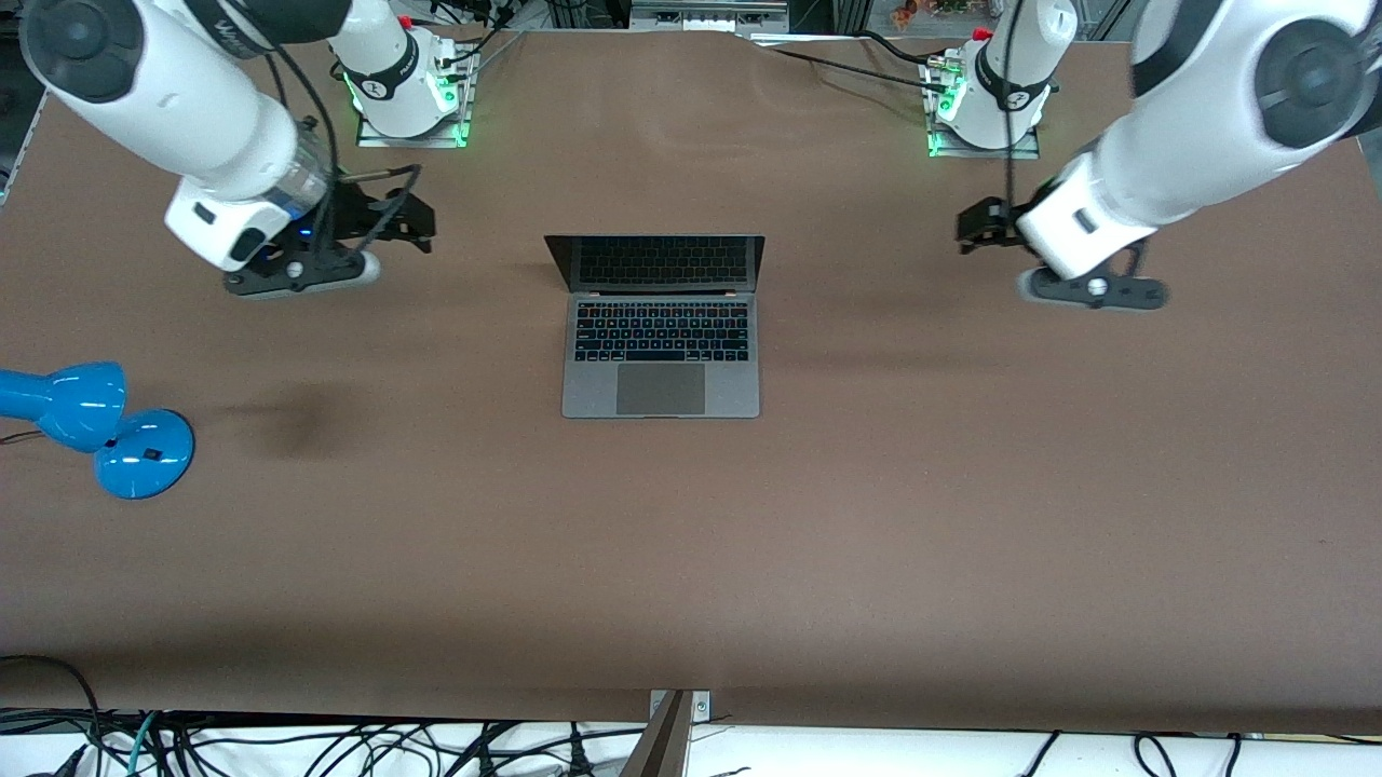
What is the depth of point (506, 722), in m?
0.95
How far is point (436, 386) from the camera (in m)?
1.11
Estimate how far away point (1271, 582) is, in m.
1.01
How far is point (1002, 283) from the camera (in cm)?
116.6
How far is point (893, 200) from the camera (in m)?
1.22
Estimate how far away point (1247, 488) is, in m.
1.06
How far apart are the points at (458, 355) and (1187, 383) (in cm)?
115.7
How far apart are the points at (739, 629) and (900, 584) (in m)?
0.24
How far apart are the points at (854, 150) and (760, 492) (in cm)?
63.5
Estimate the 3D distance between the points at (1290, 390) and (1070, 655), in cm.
57.0
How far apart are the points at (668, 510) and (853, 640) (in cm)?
31.8
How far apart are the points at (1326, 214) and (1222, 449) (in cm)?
50.3
